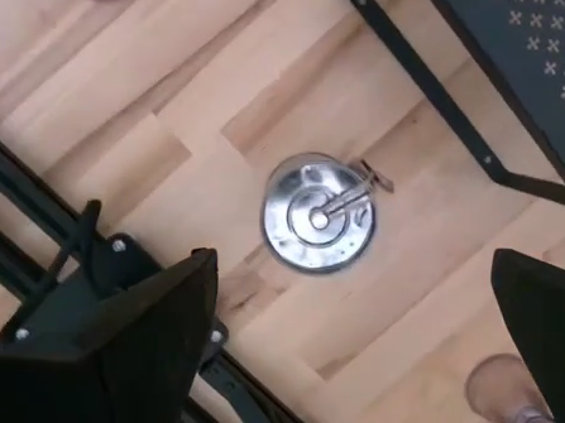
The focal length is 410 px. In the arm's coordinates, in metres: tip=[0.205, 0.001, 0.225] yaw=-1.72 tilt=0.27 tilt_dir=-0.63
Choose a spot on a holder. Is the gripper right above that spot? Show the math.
Holder: pixel (320, 215)
Going straight down, the gripper lands at: (309, 203)
Gap right in the image: about 0.007 m
Gap up in the image: about -0.008 m
Image right, in the arm's axes = (cos(yaw), sin(yaw)) = (cos(-1.72), sin(-1.72)) = (-0.149, -0.989)
Image up, in the arm's axes = (-sin(yaw), cos(yaw)) = (0.989, -0.149)
Move = gap right * image right + gap up * image up = 0.007 * (-0.149, -0.989) + (-0.008) * (0.989, -0.149) = (-0.009, -0.006) m
Goal = tip + move = (0.205, 0.001) + (-0.009, -0.006) = (0.196, -0.005) m
Length of the move = sqrt((-0.009)^2 + (-0.006)^2) = 0.011 m
Lined up (within 0.02 m)? 0.011 < 0.02, so yes
